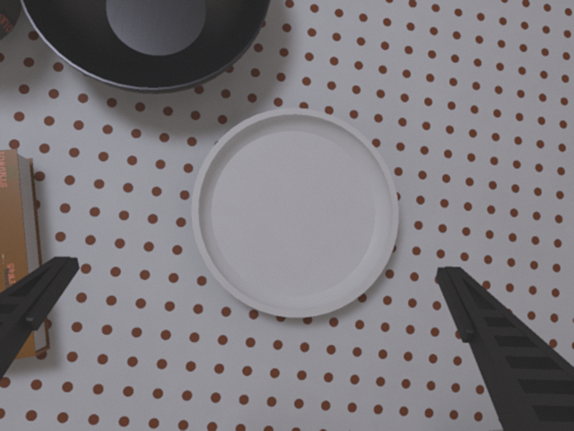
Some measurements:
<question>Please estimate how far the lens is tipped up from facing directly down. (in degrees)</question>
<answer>11°</answer>
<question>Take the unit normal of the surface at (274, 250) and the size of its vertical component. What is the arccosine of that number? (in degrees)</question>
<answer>0°</answer>
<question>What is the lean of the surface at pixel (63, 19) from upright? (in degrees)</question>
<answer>48°</answer>
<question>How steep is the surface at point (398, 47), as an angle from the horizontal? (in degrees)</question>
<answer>0°</answer>
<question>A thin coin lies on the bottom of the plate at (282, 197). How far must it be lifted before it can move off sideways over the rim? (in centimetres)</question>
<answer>1.3 cm</answer>
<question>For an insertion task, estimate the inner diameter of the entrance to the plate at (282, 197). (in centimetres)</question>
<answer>14.4 cm</answer>
